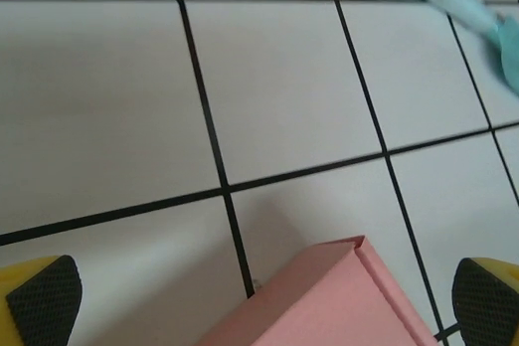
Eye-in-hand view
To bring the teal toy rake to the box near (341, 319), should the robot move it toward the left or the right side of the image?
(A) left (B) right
(A)

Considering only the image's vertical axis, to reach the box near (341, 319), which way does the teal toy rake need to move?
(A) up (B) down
(B)

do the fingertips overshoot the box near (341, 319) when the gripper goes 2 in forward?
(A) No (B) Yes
(B)

